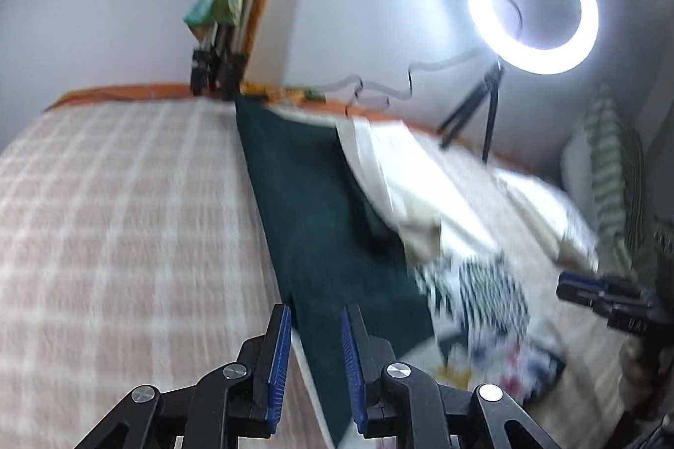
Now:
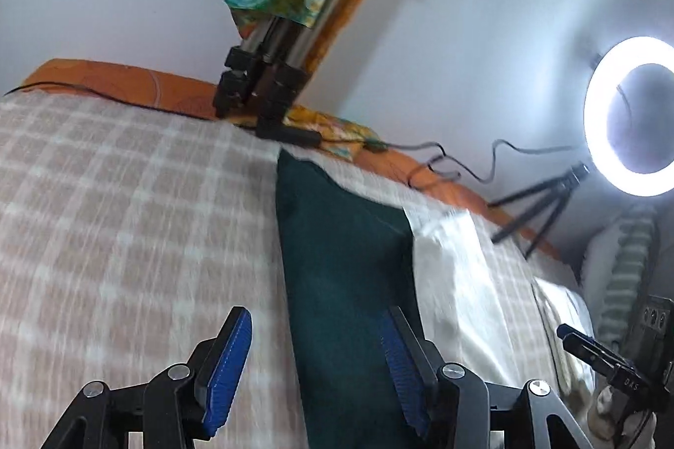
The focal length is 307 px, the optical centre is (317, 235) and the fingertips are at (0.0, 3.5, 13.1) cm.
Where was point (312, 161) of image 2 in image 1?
[260, 104]
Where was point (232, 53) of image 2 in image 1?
[195, 53]
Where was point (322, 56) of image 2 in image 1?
[252, 41]
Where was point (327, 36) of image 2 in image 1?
[252, 28]
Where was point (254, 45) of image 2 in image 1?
[207, 45]
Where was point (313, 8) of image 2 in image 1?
[236, 12]
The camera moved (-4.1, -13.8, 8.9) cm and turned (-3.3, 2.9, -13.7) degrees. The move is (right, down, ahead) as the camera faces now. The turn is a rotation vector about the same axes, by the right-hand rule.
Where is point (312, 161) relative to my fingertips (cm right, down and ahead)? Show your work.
In image 1: (260, 104)
Lens distortion: too large to triangulate
Depth by eye ≈ 25.8 cm
Right of the camera = (x − centre x) × depth / focal length = (312 − 317) × 25.8 / 307 = -0.4 cm
Down from the camera = (y − centre y) × depth / focal length = (161 − 235) × 25.8 / 307 = -6.2 cm
From the fingertips = (right, down, depth) − fingertips = (-0.4, -6.2, 25.8) − (0.0, 3.5, 13.1) = (-0.4, -9.7, 12.7) cm
Between the fingers? no
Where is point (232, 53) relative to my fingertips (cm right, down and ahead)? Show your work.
In image 1: (195, 53)
Lens distortion: too large to triangulate
Depth by eye ≈ 21.2 cm
Right of the camera ≈ -7.0 cm
Down from the camera ≈ -14.9 cm
From the fingertips = (right, down, depth) − fingertips = (-7.0, -14.9, 21.2) − (0.0, 3.5, 13.1) = (-7.0, -18.4, 8.1) cm
Between the fingers? no
